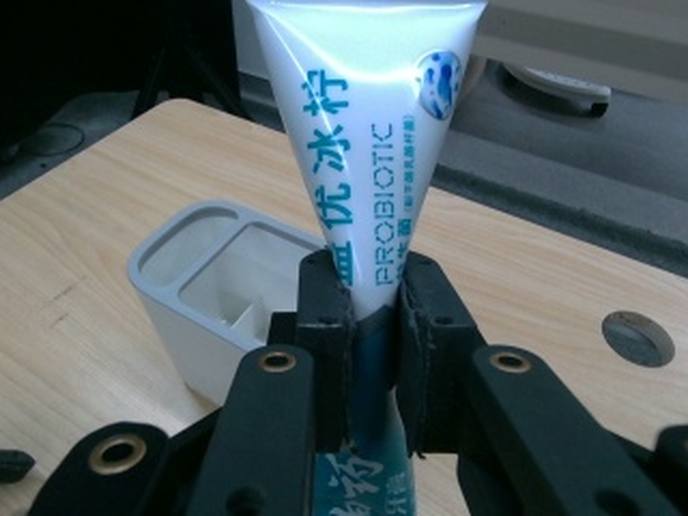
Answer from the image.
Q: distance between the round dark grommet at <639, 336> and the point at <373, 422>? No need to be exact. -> 35 cm.
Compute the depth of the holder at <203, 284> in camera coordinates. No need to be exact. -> 25 cm.
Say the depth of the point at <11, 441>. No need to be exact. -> 28 cm.
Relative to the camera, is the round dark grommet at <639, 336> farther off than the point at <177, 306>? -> Yep.
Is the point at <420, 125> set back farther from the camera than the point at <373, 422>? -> Nope.
